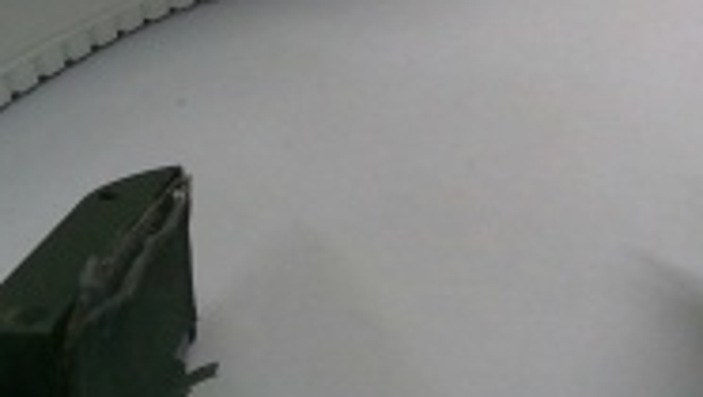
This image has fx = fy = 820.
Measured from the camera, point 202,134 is 0.130 meters away.
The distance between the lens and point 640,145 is 0.124 meters.
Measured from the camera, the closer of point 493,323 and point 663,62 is point 493,323.
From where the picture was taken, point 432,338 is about 0.107 meters away.
